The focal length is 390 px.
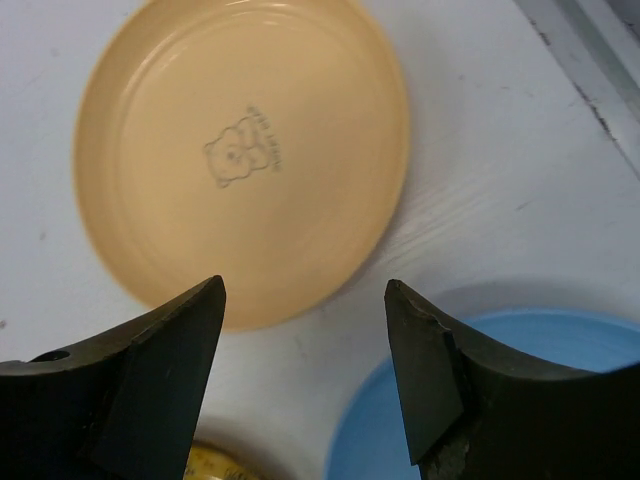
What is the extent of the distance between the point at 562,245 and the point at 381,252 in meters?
0.088

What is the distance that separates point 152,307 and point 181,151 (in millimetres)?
100

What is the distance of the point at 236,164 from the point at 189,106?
0.052 m

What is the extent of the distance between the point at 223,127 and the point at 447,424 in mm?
210

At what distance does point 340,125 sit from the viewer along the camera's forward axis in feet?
0.721

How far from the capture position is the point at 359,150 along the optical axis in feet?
0.710

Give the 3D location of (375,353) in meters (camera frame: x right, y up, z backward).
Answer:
(0.030, -0.057, -0.209)

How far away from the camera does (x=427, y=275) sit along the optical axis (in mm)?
203

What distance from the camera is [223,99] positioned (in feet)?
0.787

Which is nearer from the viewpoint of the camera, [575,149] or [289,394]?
[575,149]

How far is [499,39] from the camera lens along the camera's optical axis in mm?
200

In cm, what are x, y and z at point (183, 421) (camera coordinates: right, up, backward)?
(-3.9, -4.9, -10.9)

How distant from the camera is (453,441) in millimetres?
79

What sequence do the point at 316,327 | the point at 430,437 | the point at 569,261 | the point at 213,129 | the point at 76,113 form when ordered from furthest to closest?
the point at 76,113
the point at 213,129
the point at 316,327
the point at 569,261
the point at 430,437

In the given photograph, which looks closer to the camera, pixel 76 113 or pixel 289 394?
pixel 289 394

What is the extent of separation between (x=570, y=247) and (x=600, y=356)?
0.051 m

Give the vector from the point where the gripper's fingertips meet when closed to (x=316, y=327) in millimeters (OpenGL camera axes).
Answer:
(4, -29, -69)

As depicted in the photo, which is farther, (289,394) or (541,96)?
(289,394)

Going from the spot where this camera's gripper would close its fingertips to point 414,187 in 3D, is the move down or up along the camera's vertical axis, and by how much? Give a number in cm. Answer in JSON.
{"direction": "up", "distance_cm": 4.8}

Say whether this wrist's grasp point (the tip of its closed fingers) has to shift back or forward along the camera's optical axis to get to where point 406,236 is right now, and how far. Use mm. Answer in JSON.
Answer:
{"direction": "forward", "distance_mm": 58}

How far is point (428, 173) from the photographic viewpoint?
8.12 inches

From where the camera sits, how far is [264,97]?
23.3 centimetres

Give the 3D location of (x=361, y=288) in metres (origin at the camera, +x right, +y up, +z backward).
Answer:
(0.022, -0.023, -0.213)

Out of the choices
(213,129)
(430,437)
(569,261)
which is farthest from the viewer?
(213,129)

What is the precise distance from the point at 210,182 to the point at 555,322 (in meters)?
0.199

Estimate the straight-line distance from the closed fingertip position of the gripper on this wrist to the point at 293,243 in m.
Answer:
0.078

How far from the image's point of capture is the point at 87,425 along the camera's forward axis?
2.52 inches
